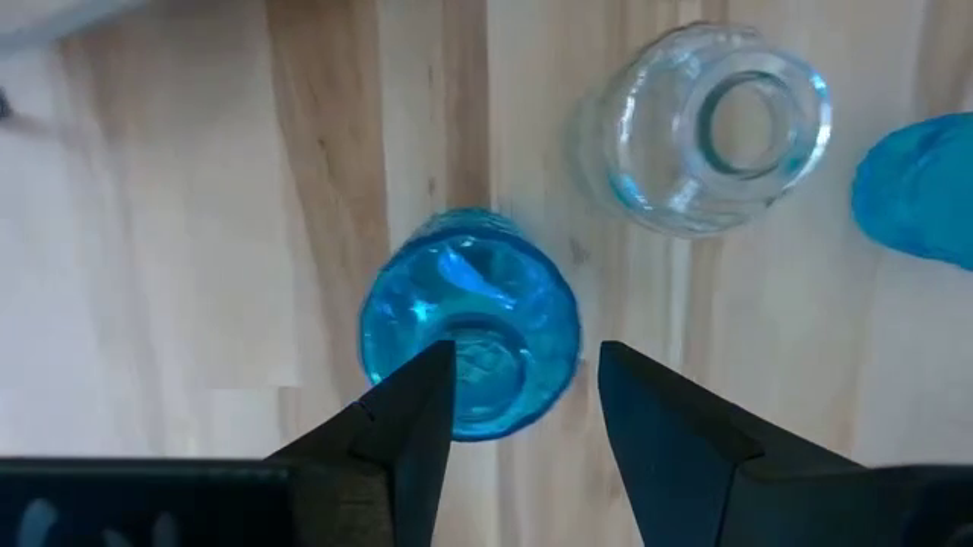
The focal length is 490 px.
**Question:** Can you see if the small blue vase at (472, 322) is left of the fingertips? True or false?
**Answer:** true

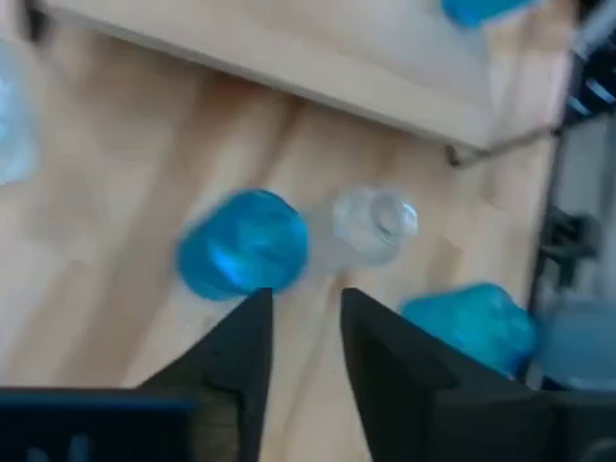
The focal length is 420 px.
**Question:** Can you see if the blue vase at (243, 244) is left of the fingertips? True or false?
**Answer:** true

